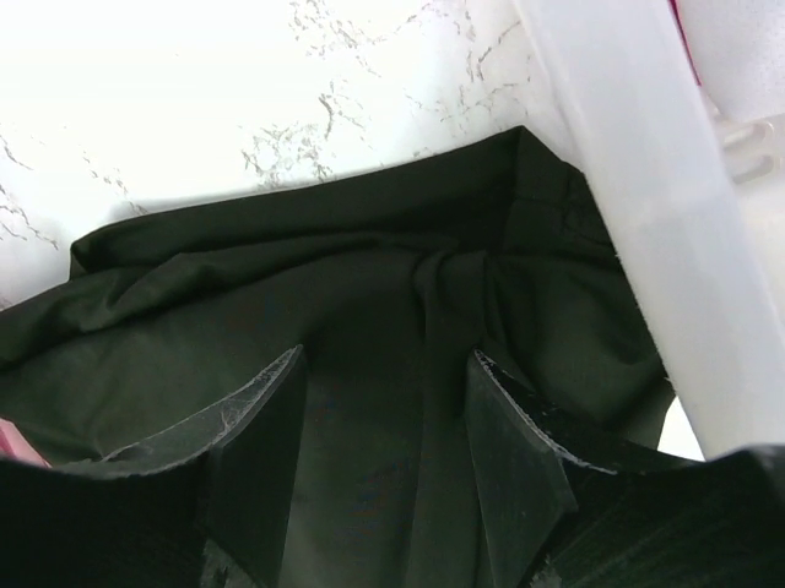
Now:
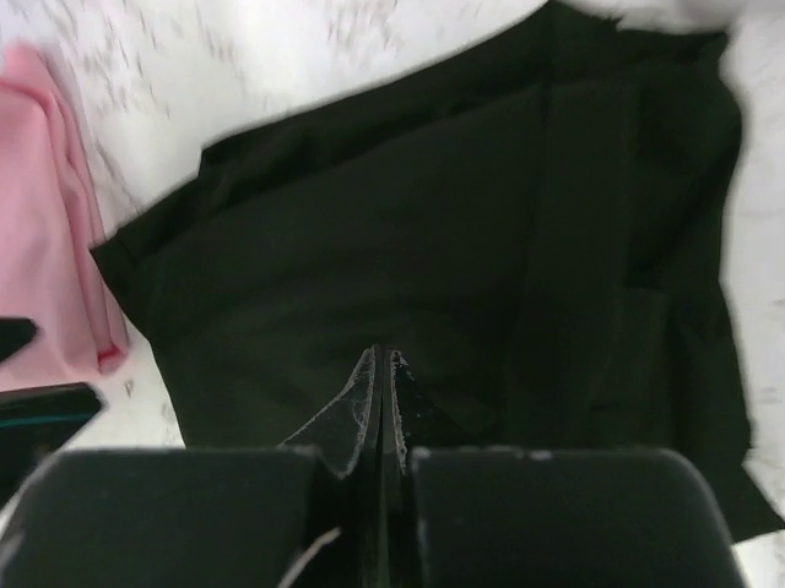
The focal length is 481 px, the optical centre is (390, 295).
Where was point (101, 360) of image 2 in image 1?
hidden
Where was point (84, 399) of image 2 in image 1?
moved
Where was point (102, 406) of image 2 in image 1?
moved
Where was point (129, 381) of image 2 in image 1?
hidden
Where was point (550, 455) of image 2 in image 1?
on the gripper
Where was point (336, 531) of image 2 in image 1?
on the gripper
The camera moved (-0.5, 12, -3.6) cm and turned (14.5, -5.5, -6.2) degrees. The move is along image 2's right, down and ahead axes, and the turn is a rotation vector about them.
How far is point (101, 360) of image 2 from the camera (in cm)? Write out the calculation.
In image 1: hidden, so can't triangulate
Estimated depth ≈ 27.3 cm
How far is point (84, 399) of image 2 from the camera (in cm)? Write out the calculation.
In image 1: it moved, so can't triangulate
Estimated depth ≈ 17.2 cm
